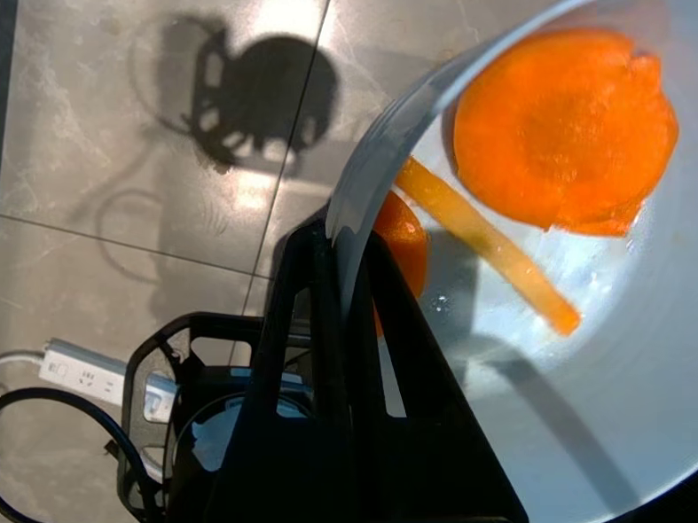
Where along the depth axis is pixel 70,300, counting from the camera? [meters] Close to 0.820 m.
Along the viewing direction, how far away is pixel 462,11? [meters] 0.763 m, roughly.
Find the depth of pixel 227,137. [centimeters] 77.1 cm.
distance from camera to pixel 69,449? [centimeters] About 91.7 cm from the camera.
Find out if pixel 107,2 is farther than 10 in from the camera Yes.
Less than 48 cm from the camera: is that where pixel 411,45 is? No.
